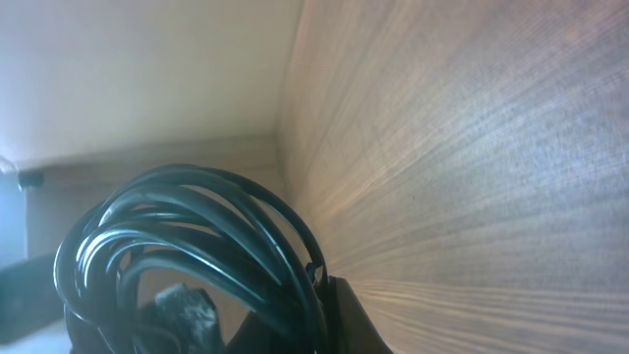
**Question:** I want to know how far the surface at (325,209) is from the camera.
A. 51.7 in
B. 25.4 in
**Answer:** B

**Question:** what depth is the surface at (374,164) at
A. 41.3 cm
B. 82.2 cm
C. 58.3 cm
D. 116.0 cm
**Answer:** A

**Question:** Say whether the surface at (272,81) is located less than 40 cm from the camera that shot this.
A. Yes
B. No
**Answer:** B

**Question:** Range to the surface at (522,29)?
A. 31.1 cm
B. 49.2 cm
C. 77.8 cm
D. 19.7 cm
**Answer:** D

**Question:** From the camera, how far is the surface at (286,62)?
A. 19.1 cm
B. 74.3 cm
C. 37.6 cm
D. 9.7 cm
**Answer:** B

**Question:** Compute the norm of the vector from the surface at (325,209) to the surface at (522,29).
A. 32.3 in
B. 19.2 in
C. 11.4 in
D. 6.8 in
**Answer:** B

